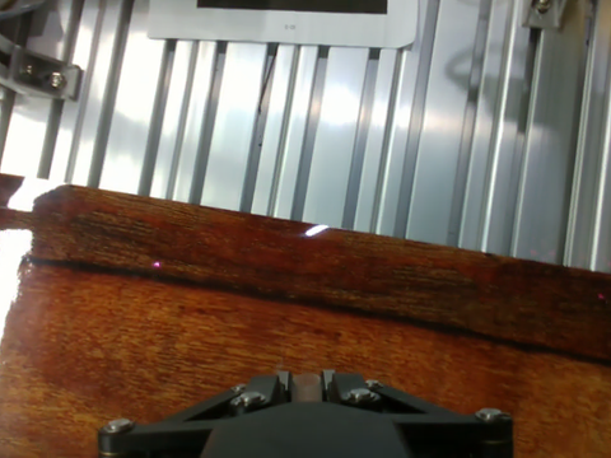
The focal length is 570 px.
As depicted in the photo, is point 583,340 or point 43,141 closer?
point 583,340

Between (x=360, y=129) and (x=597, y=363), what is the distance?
244 millimetres

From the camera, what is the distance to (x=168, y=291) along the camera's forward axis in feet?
1.441

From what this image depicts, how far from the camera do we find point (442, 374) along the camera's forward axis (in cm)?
42.2

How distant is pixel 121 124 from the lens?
455 millimetres

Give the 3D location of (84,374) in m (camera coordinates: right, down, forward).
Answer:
(-0.166, 0.109, 0.437)

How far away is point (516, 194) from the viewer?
43.2cm

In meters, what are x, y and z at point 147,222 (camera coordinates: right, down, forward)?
(-0.122, -0.005, 0.445)

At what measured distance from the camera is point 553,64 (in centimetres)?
43.9

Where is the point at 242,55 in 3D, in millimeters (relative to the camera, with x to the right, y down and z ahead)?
(-50, -137, 454)

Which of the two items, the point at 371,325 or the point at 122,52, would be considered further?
the point at 122,52

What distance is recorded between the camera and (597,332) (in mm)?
418

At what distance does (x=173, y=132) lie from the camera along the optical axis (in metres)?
0.452

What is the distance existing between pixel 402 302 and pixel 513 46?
0.215m

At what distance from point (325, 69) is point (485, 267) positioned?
7.71 inches

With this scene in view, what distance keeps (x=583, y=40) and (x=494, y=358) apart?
0.252 m

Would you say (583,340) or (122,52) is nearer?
(583,340)

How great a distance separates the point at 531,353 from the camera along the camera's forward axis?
16.51 inches

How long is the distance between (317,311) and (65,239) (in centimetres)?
20.1

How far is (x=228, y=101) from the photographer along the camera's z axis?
0.452 metres

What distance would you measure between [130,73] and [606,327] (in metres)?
0.409
